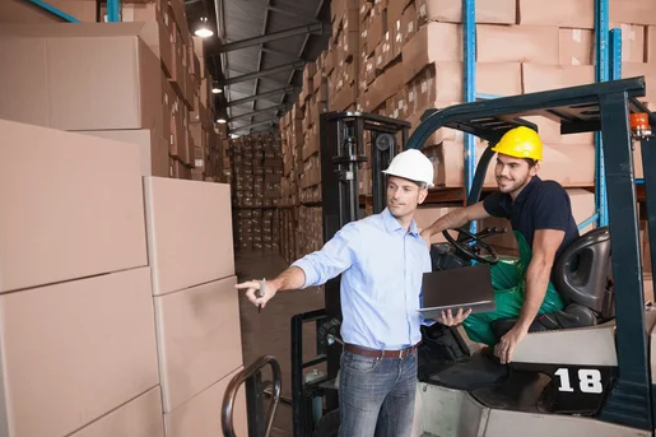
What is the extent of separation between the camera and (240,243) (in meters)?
17.8

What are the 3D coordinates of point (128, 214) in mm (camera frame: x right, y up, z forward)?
(-697, 13, 1830)

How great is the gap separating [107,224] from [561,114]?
1.95 meters

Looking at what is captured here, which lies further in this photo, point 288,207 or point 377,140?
point 288,207

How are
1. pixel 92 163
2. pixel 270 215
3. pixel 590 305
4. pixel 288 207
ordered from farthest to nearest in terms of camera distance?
pixel 270 215, pixel 288 207, pixel 590 305, pixel 92 163

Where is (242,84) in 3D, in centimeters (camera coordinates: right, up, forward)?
(-284, 444, 1758)

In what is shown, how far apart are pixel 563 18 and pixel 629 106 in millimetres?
2047

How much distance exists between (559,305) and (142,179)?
1.78 meters

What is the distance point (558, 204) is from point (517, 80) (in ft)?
6.15

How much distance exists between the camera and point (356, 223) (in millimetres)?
1993

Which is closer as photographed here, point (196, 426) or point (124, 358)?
point (124, 358)

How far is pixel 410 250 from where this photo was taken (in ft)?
6.73

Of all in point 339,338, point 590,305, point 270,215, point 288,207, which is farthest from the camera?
point 270,215

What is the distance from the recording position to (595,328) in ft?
6.36

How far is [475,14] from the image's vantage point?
12.1 ft

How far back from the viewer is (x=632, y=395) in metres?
1.81

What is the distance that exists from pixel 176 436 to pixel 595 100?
79.4 inches

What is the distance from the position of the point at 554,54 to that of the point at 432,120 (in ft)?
6.15

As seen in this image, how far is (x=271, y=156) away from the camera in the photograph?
54.0ft

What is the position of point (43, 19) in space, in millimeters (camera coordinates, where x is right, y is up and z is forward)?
(-1642, 1147, 3066)

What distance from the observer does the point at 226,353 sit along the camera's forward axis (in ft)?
7.86

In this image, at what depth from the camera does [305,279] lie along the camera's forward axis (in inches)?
72.7

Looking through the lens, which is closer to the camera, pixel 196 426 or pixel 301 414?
pixel 196 426
